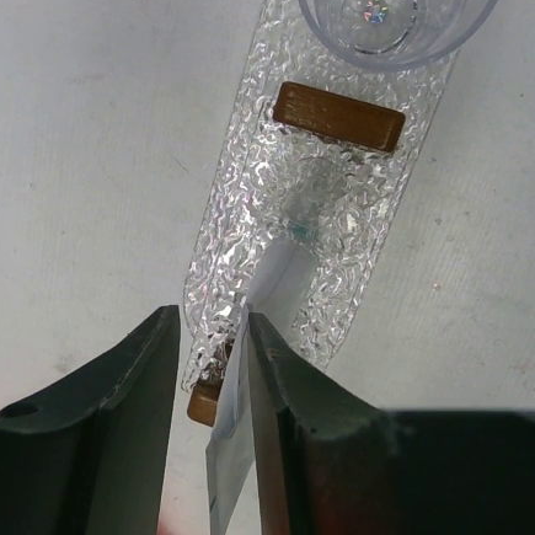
Relative to the camera, the brown block located at x=359, y=123 sits at a depth of 21.9 centimetres.
For the brown block located at x=359, y=123, the width is 1.8 centimetres.
The length of the brown block located at x=359, y=123 is about 5.7 centimetres.
